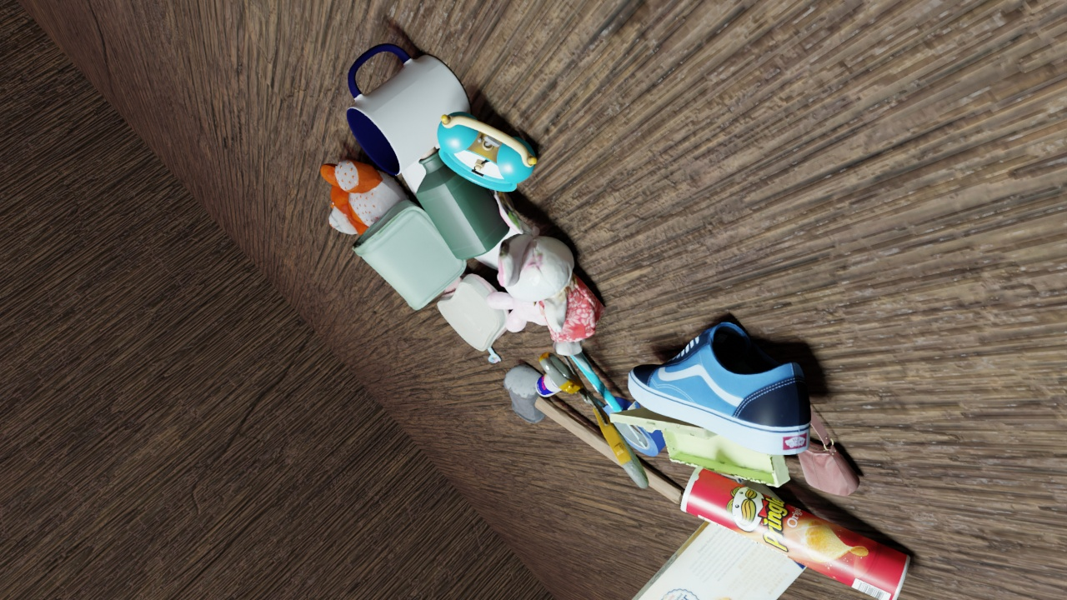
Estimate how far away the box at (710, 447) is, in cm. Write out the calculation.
Edges: (610, 418), (789, 480)
Actual size across the line of sight: about 20.4 cm
Size in pixels = sqrt((789 - 610)^2 + (480 - 418)^2) = 189 px
Focal length: about 760 px
Distance = focal length * actual size / size in pixels = 760 * 20.4 / 189 = 82.0 cm
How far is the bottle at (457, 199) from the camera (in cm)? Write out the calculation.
Edges: (427, 156), (490, 251)
Actual size across the line of sight: about 12.5 cm
Size in pixels = sqrt((490 - 427)^2 + (251 - 156)^2) = 114 px
Distance = focal length * actual size / size in pixels = 760 * 12.5 / 114 = 83.3 cm
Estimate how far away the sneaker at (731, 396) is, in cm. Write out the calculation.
Edges: (628, 373), (808, 442)
Actual size across the line of sight: about 18.1 cm
Size in pixels = sqrt((808 - 628)^2 + (442 - 373)^2) = 193 px
Distance = focal length * actual size / size in pixels = 760 * 18.1 / 193 = 71.3 cm
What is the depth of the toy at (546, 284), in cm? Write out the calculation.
Edges: (496, 193), (578, 354)
Actual size across the line of sight: about 19.4 cm
Size in pixels = sqrt((578 - 496)^2 + (354 - 193)^2) = 181 px
Distance = focal length * actual size / size in pixels = 760 * 19.4 / 181 = 81.5 cm
